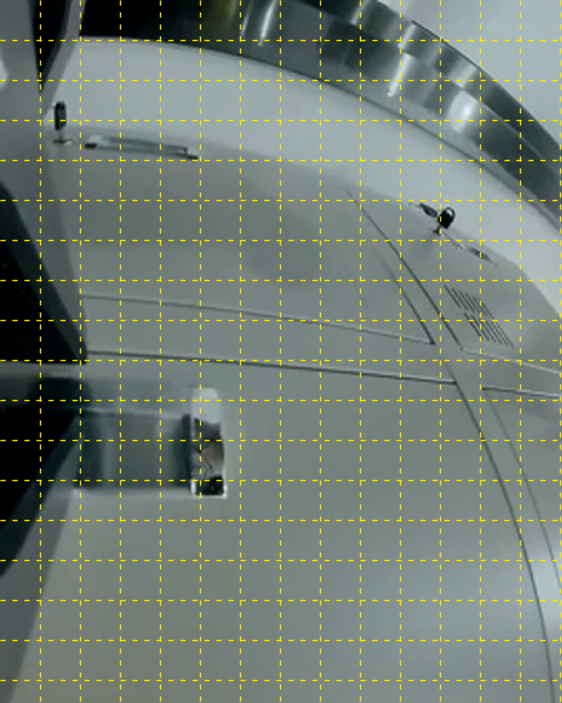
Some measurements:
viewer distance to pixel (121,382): 103 mm
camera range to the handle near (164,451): 96 mm
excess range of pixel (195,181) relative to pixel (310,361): 96 mm
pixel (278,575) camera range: 80 mm
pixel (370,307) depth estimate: 200 mm
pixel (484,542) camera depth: 116 mm
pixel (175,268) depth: 156 mm
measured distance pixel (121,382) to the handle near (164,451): 30 mm
